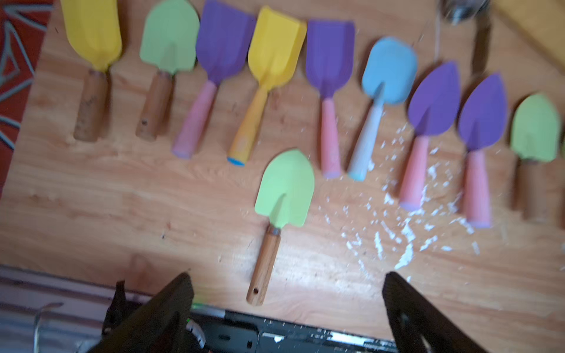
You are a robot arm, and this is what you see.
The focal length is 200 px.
what in-plane offset gets the end effector aligned with the yellow shovel at (91, 17) in the wrist cam view Left: 25.9 cm / up: 13.9 cm.
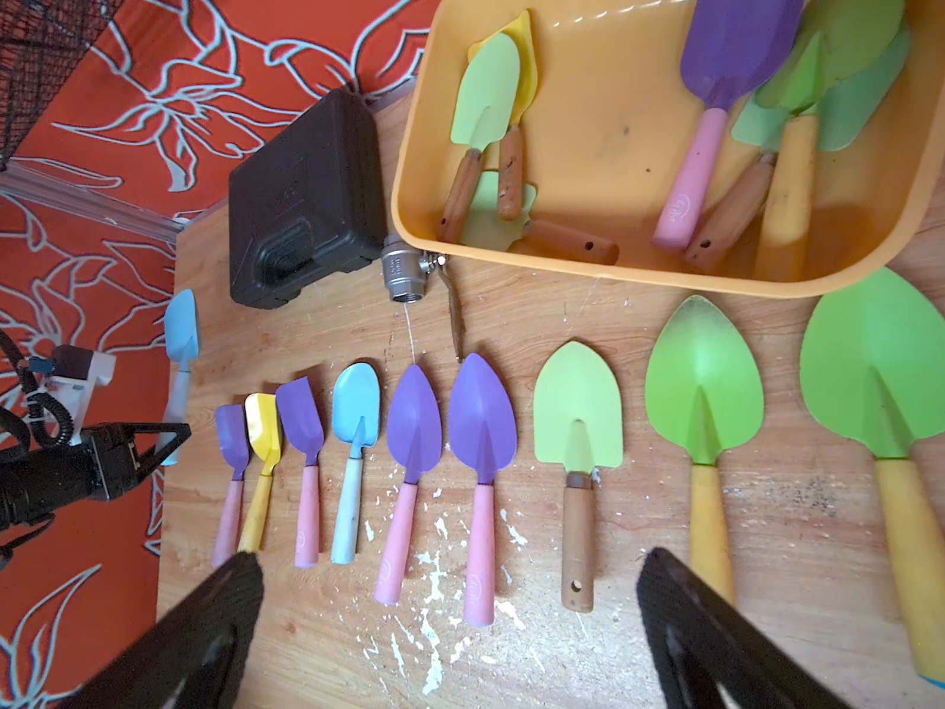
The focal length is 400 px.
what in-plane offset gets the end effector aligned with the brown handle at (745, 198) in the wrist cam view Right: 19.7 cm / up: 5.1 cm.
